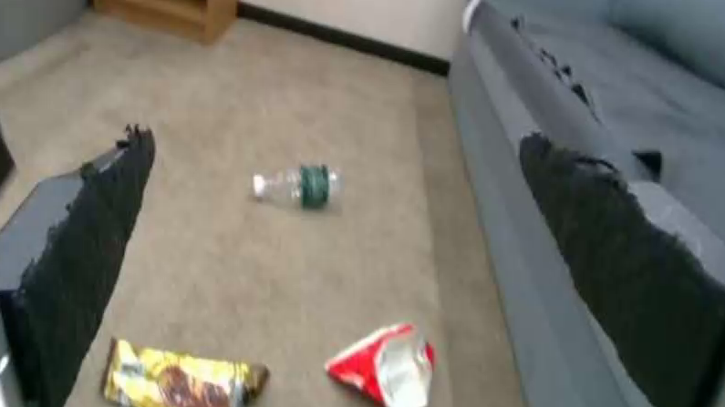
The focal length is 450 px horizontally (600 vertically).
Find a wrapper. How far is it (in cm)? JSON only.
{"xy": [179, 391], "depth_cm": 54.5}
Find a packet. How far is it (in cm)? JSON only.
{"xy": [384, 369], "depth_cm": 60.1}
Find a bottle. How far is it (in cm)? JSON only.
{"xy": [296, 187], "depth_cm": 89.2}
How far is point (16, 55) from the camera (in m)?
1.143
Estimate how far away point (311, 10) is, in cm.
167.7
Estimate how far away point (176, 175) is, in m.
0.895
